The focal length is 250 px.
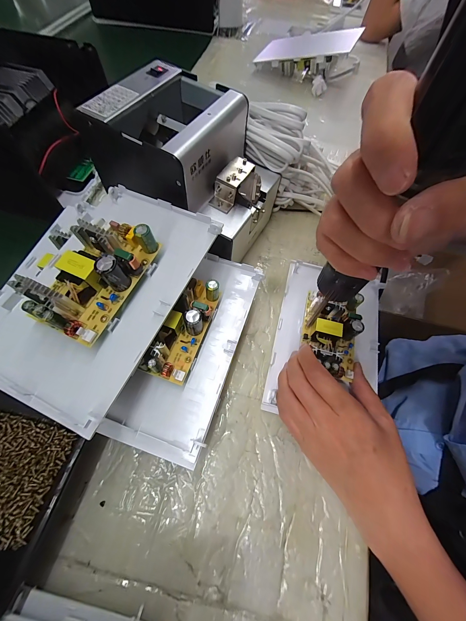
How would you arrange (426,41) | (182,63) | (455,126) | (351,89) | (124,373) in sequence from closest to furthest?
(455,126)
(124,373)
(351,89)
(426,41)
(182,63)

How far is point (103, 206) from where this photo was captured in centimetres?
24.6

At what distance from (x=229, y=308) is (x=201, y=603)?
0.244 m

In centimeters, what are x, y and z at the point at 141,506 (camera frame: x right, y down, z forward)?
(-8.0, 17.2, 21.7)

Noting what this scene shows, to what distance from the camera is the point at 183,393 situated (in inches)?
8.73

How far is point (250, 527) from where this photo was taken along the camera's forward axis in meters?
0.218

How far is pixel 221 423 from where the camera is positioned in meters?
0.253

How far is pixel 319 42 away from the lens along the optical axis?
0.538 metres

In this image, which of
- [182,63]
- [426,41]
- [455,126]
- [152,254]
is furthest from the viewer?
[182,63]

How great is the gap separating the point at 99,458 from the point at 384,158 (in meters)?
0.306

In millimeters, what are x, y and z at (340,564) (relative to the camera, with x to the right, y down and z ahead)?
(90, 215, 210)

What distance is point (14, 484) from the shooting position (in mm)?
209

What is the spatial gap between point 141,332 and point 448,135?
7.82 inches

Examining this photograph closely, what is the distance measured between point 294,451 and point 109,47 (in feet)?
3.558

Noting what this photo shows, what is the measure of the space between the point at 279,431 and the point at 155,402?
129mm

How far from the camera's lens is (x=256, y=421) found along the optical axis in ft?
0.840

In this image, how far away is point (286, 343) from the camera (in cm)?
29.2

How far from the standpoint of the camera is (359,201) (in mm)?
123

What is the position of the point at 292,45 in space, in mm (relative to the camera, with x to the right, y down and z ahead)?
(133, -589, 553)

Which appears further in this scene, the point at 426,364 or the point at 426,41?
the point at 426,41

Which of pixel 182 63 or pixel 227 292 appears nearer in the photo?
pixel 227 292

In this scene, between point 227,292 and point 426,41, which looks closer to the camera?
point 227,292

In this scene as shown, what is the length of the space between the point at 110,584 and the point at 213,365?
0.617ft
